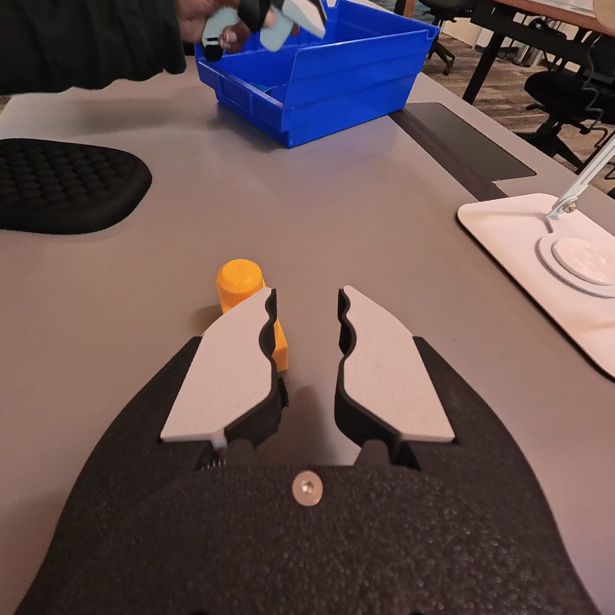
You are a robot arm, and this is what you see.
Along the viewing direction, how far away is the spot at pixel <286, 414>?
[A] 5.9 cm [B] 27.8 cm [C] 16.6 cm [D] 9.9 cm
[C] 16.6 cm
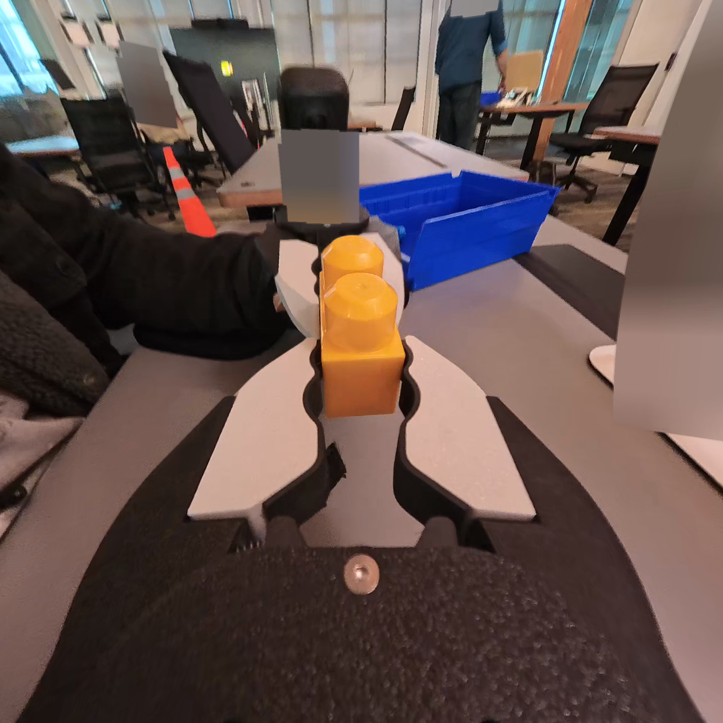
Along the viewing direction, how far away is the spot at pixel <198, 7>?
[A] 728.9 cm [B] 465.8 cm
[B] 465.8 cm
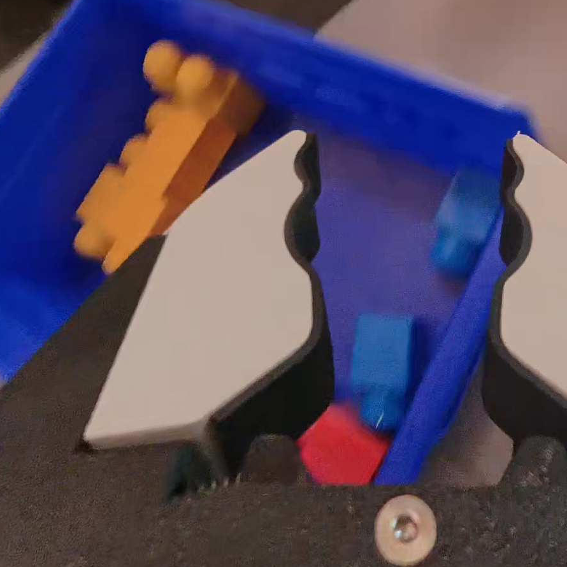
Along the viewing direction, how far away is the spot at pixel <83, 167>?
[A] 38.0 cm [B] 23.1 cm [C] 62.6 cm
[A] 38.0 cm
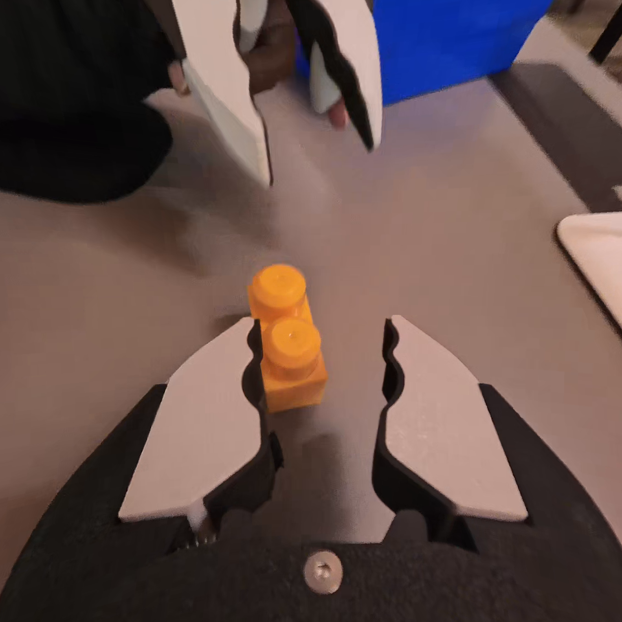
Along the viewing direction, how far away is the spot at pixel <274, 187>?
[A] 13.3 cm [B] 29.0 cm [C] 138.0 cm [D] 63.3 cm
[B] 29.0 cm
